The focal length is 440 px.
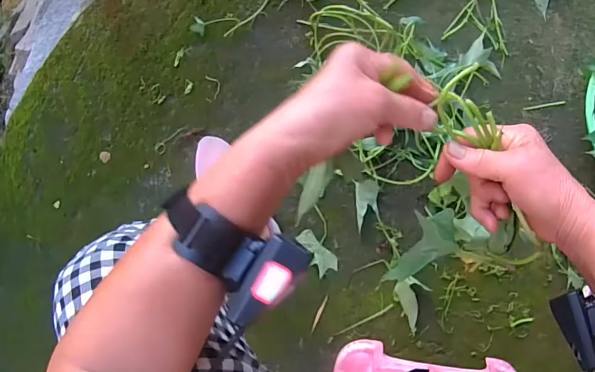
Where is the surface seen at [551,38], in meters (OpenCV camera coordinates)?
(0.464, -0.301, 0.698)

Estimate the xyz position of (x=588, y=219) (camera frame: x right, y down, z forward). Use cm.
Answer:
(21.2, 1.7, 27.1)

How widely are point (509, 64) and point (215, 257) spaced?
673 mm

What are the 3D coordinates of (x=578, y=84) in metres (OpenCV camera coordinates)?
(0.512, -0.213, 0.686)

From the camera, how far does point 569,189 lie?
0.921 feet

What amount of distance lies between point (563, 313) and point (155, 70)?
2.867 feet

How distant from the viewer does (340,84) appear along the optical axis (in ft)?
0.949

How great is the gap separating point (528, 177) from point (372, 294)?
1.724 feet

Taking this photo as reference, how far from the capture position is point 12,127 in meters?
1.051

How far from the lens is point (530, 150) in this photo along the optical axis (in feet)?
0.980

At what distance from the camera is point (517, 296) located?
69.2 cm

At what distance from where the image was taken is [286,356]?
80.8cm

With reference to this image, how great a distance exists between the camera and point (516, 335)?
0.688 m

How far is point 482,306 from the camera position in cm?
70.8

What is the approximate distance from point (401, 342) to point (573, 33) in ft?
2.255

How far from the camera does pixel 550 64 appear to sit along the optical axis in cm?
69.6
